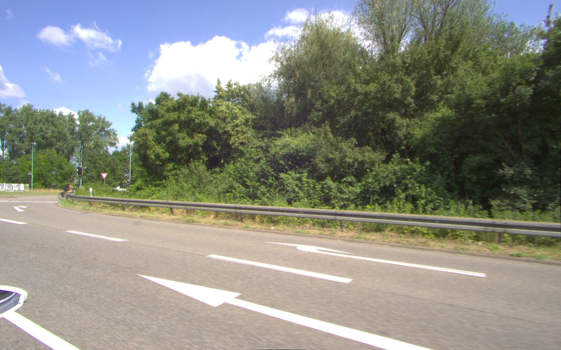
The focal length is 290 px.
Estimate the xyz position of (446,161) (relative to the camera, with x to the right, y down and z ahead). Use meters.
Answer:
(6.22, -0.67, 10.79)

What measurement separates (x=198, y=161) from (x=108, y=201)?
1187 cm

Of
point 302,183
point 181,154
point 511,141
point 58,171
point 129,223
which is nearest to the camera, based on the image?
point 511,141

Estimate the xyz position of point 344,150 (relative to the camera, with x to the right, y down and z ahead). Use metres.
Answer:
(3.20, -1.48, 14.53)

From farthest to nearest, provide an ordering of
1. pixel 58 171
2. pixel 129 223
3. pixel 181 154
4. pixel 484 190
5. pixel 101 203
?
pixel 58 171 → pixel 181 154 → pixel 101 203 → pixel 129 223 → pixel 484 190

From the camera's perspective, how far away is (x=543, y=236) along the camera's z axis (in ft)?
21.1

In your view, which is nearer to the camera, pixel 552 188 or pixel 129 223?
pixel 552 188

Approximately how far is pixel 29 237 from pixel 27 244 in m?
1.14

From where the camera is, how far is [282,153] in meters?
14.8

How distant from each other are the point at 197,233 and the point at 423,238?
6803mm

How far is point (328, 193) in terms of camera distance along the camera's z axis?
42.5 ft

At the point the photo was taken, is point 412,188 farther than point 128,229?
Yes

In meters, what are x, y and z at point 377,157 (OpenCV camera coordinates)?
(4.14, -0.93, 12.26)

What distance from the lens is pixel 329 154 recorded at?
45.8 ft

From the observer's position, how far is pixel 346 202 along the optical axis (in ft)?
39.8

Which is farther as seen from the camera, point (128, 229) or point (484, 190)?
point (484, 190)

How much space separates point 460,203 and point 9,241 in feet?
44.3

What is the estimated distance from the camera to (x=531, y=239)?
7.25 metres

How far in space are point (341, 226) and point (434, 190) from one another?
4229 mm

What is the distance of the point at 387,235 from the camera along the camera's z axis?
841cm

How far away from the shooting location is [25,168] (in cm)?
7650

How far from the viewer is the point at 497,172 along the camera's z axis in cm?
983

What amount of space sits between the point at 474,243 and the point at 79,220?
1390 centimetres
